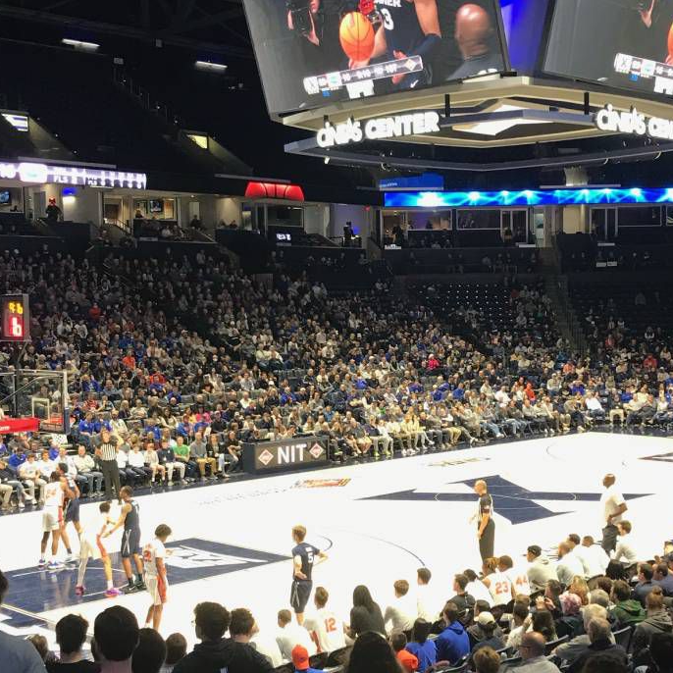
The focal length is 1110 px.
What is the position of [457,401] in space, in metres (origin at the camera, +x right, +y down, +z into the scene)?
(3.72, 2.00, 34.04)

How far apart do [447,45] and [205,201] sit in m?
35.1

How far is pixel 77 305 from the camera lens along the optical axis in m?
34.2

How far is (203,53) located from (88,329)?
20.6 meters

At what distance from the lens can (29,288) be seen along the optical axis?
34250 millimetres

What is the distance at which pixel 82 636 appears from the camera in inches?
241

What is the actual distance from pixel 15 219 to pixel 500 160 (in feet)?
73.0

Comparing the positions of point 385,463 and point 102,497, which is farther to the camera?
point 385,463

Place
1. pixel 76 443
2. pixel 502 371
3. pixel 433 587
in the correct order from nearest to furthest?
pixel 433 587, pixel 76 443, pixel 502 371

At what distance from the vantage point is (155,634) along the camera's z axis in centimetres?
480

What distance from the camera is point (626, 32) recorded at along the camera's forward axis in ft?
47.0

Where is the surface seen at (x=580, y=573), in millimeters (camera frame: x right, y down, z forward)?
(2880, 2796, 13124)

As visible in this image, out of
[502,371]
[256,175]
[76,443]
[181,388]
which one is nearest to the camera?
[76,443]

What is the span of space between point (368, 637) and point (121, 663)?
1316 mm

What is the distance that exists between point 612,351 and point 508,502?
20052mm

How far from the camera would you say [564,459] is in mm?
28465

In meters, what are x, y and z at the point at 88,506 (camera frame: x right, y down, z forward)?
(-4.81, 3.30, 22.29)

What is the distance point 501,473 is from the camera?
26.5 meters

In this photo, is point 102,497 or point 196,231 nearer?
point 102,497

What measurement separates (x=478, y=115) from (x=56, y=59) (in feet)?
105

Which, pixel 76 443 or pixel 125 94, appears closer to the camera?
pixel 76 443

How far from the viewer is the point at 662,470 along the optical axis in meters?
26.2

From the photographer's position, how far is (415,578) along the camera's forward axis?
53.5ft
